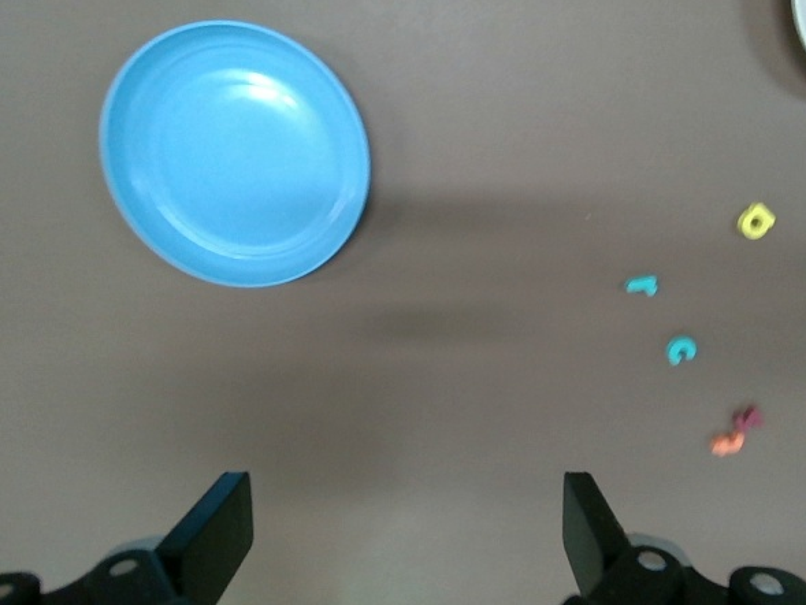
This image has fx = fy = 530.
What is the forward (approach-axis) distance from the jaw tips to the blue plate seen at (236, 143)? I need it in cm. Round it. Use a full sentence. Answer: Along where the gripper points, the separation between its tips and the blue plate seen at (236, 143) is 26 centimetres.
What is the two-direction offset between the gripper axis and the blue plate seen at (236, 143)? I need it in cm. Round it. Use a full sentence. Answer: In the gripper's frame, pointing the fingers straight at the blue plate seen at (236, 143) calls for a shift of 15 centimetres to the left and 15 centimetres up.
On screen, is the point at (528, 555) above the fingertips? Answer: No.
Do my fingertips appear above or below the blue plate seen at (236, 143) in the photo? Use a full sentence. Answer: The fingertips appear below the blue plate seen at (236, 143) in the photo.
